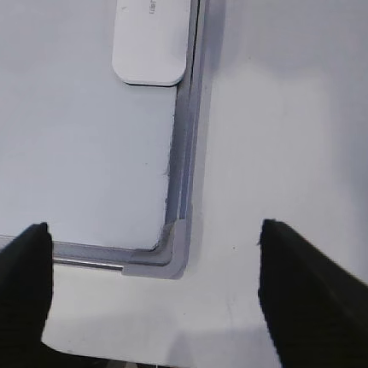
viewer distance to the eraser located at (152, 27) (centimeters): 33.6
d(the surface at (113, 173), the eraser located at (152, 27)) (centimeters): 12.5
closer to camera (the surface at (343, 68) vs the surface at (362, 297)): surface at (362, 297)
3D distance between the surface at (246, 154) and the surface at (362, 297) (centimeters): 28.1
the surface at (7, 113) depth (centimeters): 36.0
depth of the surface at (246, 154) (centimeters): 36.1
